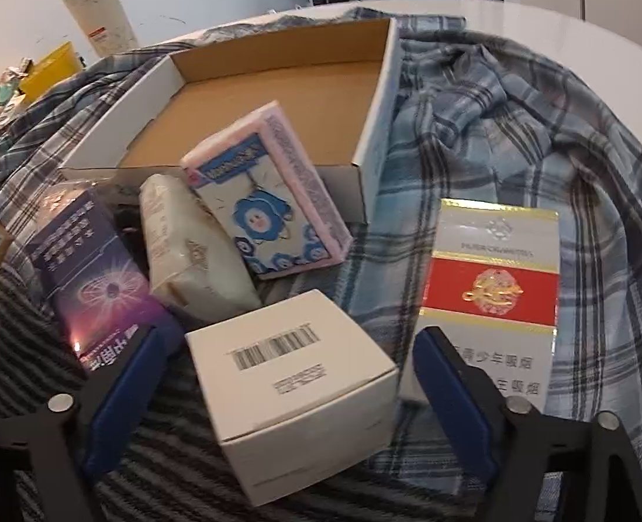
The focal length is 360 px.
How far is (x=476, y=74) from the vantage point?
0.679ft

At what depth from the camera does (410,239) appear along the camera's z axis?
0.177 metres

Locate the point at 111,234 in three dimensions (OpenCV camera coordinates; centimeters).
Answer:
(-9.8, -1.1, 14.8)

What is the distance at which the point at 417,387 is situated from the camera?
0.382 feet

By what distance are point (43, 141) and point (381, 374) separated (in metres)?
0.476

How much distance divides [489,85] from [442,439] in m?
0.209

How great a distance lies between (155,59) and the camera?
36.1cm

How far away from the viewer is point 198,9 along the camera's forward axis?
3.700 feet

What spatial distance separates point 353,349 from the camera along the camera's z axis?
0.334 ft

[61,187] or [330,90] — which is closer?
[61,187]

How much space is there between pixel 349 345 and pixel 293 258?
2.64 inches

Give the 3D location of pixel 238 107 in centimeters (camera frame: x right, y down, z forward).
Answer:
(-7.0, -13.1, 28.3)

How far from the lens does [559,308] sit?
145 millimetres

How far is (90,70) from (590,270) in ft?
1.811

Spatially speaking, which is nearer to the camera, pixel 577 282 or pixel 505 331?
pixel 505 331

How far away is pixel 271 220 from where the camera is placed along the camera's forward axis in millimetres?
151

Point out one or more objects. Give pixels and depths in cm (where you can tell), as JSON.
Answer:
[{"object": "cardboard box", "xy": [279, 93]}, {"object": "purple box", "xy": [95, 269], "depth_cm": 14.2}, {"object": "cream packet", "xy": [191, 251], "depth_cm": 14.3}, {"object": "white barcode box", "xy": [293, 380], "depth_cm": 9.4}, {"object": "round white table", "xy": [609, 41]}]
